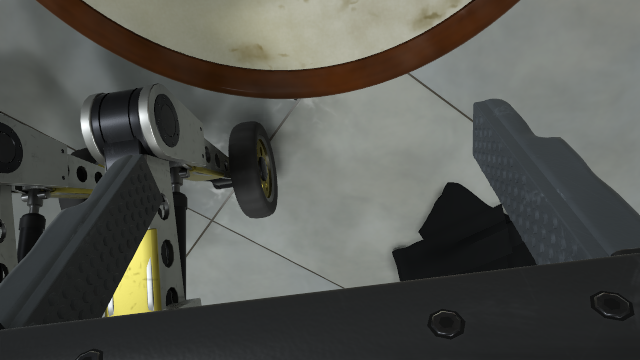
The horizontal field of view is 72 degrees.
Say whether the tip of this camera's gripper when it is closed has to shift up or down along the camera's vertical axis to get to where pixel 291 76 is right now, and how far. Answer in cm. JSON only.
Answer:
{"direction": "up", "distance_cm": 9.2}

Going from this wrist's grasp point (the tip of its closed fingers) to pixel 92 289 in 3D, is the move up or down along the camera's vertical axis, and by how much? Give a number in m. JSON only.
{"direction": "down", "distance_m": 0.037}

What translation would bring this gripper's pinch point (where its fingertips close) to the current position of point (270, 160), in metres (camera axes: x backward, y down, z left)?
(-0.874, -0.036, 0.111)

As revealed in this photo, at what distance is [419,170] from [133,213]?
992mm

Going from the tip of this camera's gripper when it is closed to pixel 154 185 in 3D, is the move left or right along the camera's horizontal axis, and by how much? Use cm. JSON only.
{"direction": "left", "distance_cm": 5.5}

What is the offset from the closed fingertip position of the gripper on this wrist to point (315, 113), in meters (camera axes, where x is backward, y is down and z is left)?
(-0.851, -0.142, 0.006)

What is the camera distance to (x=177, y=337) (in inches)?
2.52

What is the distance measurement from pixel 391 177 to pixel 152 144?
0.668 meters

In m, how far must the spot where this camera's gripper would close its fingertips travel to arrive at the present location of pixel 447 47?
0.315

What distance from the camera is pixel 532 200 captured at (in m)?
0.104

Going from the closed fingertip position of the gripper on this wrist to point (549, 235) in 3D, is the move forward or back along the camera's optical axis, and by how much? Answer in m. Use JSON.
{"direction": "back", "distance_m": 0.057}

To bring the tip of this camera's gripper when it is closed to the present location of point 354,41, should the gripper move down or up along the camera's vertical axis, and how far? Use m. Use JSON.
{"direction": "up", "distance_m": 0.121}

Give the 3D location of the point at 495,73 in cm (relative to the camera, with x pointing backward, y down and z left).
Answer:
(-95.2, -22.9, -37.8)

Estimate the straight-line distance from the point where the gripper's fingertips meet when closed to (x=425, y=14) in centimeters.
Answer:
30.3

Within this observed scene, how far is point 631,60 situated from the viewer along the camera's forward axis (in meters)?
0.937

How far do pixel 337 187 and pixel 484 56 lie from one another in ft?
1.472

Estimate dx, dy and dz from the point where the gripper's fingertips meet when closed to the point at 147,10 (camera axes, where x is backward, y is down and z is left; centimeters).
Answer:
(-24.7, -14.4, 15.2)

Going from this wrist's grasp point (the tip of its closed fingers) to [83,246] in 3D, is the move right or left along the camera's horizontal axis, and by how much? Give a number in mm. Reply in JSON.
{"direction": "left", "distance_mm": 56}

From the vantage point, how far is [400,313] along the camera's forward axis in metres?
0.061

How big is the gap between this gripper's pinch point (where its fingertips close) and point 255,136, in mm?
752
